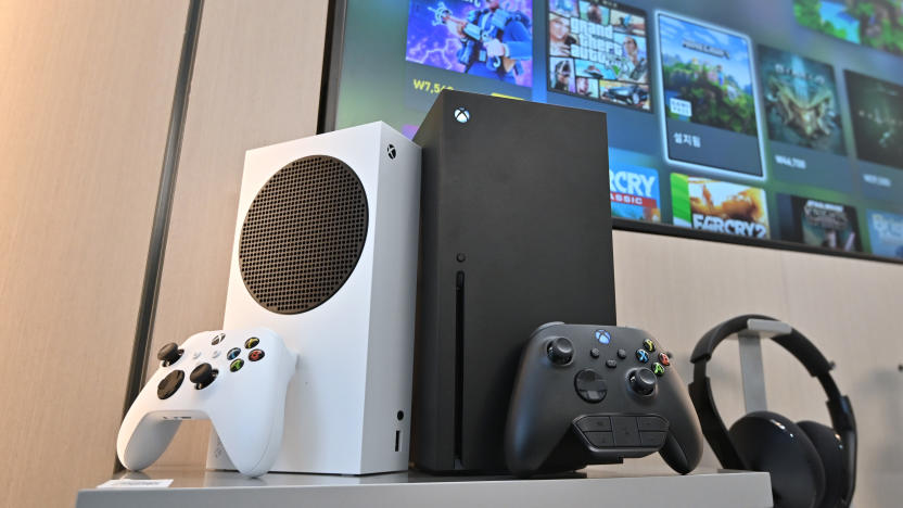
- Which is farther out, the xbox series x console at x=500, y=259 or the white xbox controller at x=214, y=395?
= xbox series x console
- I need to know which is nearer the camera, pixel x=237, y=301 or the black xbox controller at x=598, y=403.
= black xbox controller at x=598, y=403
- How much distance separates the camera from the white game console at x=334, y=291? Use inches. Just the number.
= 22.7
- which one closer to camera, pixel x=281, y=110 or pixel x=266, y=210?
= pixel x=266, y=210
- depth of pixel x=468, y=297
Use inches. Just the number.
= 22.7
